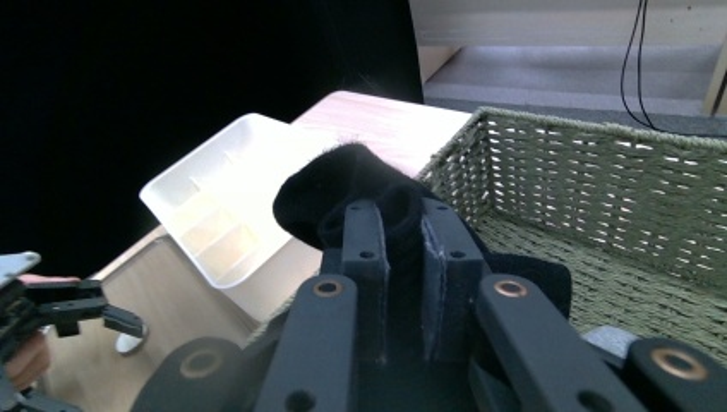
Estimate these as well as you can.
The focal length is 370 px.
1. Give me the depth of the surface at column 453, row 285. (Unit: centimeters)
7.7 centimeters, roughly.
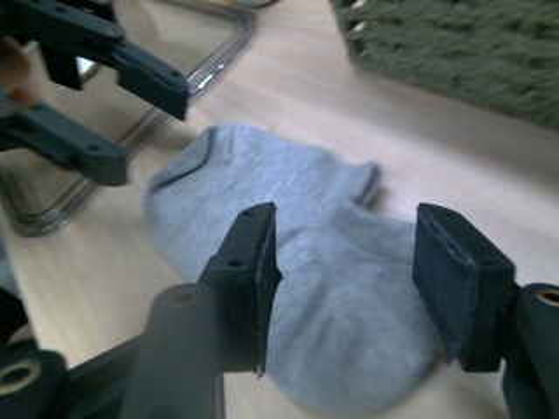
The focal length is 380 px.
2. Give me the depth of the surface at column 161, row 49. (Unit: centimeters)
29.6 centimeters, roughly.
